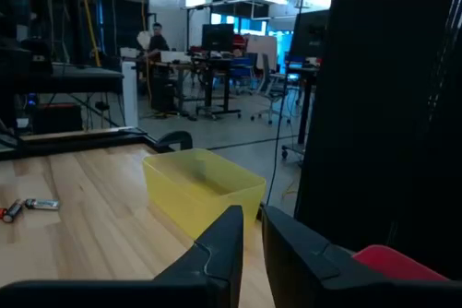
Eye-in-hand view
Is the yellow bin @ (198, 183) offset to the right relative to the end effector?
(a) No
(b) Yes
a
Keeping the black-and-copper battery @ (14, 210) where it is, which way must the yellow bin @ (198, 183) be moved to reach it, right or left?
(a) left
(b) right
a
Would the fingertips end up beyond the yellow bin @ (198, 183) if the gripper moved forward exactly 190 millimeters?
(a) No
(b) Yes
a
